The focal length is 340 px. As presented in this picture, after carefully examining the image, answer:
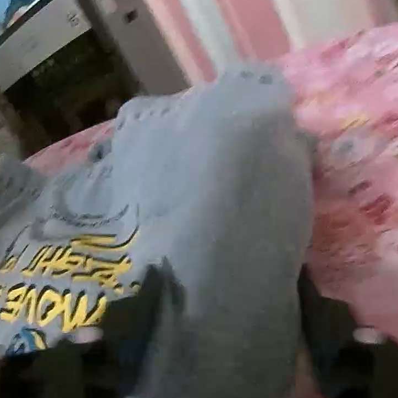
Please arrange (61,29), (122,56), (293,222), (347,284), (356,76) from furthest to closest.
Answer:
(122,56), (61,29), (356,76), (347,284), (293,222)

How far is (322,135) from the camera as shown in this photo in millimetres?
265

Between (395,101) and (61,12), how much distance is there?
0.663 meters

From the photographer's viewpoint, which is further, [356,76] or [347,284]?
[356,76]

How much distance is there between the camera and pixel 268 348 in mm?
98

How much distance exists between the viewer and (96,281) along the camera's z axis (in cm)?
18.3

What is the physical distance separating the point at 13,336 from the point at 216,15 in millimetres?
916

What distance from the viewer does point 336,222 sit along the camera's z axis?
0.614 feet

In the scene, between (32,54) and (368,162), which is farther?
(32,54)

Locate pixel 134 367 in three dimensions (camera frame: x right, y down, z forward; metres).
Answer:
(-0.018, 0.044, 0.081)

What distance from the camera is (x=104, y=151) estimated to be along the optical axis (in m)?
0.396

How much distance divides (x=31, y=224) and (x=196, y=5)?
802mm

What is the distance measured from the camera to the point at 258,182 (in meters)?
0.134

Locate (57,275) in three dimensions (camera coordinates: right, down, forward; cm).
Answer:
(-8.9, 4.8, 19.6)

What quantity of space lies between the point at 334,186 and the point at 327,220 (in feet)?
0.099

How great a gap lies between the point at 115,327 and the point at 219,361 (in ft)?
0.119

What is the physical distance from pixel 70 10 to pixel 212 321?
2.326 ft

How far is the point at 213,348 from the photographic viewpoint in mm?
100

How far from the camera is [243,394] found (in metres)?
0.094

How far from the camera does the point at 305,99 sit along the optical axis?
0.329m

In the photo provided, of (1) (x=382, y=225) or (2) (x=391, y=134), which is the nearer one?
(1) (x=382, y=225)

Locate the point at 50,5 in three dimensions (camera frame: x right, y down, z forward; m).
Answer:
(-0.330, -0.407, 0.592)

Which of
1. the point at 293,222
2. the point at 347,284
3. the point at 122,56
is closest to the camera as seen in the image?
the point at 293,222
